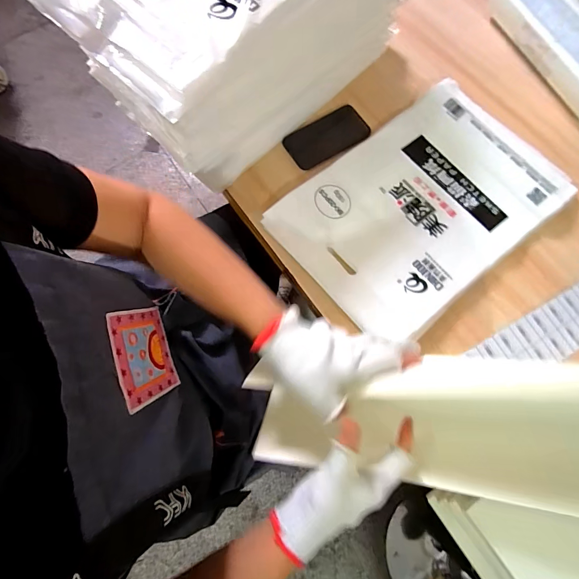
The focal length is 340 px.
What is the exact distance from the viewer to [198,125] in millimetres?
449

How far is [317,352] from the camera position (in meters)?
0.339

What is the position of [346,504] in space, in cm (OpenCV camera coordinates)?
(5.5, 20.5, 32.1)

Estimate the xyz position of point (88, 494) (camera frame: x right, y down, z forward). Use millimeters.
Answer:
(-125, 128, 208)

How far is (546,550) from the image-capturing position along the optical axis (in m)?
0.372

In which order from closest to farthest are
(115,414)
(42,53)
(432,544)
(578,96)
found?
1. (115,414)
2. (578,96)
3. (432,544)
4. (42,53)

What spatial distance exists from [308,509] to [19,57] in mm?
2388

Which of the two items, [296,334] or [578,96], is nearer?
[296,334]

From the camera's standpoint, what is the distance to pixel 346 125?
62.1 centimetres

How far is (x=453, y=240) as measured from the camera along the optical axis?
54.8cm

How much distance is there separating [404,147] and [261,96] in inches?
10.44

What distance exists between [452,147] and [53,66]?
1976 millimetres

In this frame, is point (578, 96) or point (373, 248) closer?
point (373, 248)

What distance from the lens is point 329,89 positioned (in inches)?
23.99

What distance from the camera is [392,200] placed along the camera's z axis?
0.567m

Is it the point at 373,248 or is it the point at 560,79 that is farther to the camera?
the point at 560,79

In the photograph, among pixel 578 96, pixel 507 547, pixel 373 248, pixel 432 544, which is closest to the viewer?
pixel 507 547

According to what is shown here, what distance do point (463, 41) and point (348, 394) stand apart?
765 mm

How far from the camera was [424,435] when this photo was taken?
0.397 meters

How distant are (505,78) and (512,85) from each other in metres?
0.020

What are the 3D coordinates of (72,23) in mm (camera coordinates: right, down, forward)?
(-270, -331, 422)

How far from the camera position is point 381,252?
0.538m

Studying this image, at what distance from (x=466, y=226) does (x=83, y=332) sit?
21.88 inches
